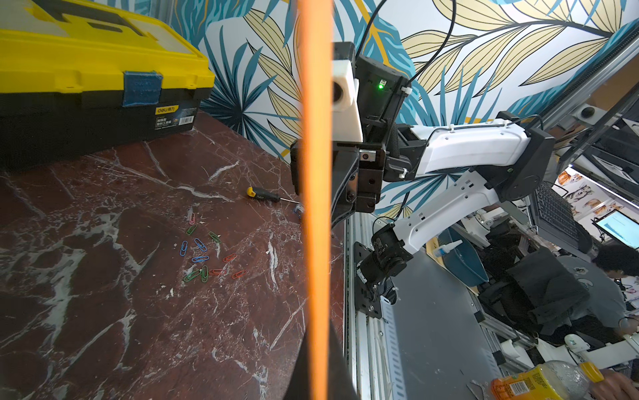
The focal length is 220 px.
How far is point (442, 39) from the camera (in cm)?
56.8
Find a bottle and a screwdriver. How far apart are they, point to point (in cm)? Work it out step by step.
Bottle: pixel (444, 249), depth ≈ 86.9 cm
Screwdriver: pixel (258, 193), depth ≈ 55.2 cm
Difference across the image ≈ 66.7 cm
Depth difference = 86.9 − 55.2 = 31.7 cm
Distance = √(difference across the image² + depth difference²) = √(66.7² + 31.7²) = 73.8 cm
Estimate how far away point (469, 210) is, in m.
0.44
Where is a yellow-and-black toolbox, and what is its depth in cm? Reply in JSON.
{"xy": [105, 81], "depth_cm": 33.3}
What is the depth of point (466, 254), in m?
0.98
